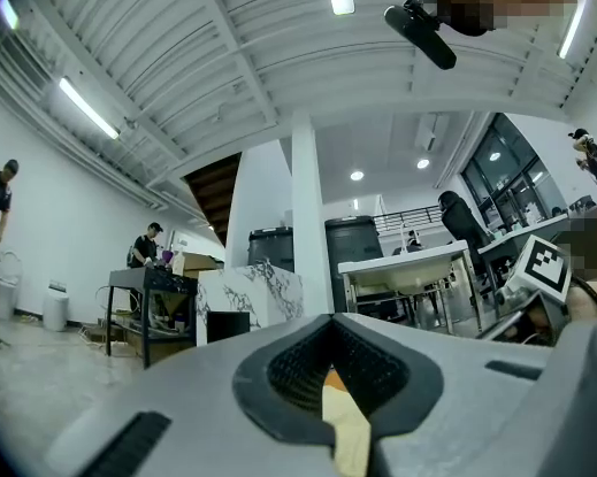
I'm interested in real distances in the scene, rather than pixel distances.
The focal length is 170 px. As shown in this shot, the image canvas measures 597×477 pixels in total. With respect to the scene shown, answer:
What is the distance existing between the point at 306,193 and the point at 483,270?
1721mm

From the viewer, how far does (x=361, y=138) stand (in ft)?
15.036

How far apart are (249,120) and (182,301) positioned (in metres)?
2.370

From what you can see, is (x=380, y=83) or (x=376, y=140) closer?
(x=380, y=83)

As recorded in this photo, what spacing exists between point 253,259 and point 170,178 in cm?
247.2

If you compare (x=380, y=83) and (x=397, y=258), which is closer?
(x=397, y=258)

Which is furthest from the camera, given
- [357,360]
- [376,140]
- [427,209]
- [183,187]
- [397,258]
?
[427,209]

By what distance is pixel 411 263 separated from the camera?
0.753 m

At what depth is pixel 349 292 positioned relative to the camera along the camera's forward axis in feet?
2.648

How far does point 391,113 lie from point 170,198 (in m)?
4.144

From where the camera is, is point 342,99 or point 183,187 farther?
point 183,187

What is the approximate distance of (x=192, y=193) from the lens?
2975mm

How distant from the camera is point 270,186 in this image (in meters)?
2.908

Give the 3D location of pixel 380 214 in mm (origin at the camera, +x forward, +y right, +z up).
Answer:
(6825, 3475, 1024)

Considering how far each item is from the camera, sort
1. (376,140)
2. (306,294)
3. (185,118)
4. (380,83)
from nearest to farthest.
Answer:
(306,294) → (380,83) → (185,118) → (376,140)

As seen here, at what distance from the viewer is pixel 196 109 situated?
6.095 ft

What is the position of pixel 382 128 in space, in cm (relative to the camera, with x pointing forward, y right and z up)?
(417.8, 241.3, 330.6)

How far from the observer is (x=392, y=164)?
552.9 cm

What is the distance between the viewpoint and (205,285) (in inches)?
35.01

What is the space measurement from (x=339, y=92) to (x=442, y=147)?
5.676 metres

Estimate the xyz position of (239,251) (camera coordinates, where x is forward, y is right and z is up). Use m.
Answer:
(1.855, -0.630, -0.138)

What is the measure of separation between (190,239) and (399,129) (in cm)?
678.9

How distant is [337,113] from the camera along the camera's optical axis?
1.763 m
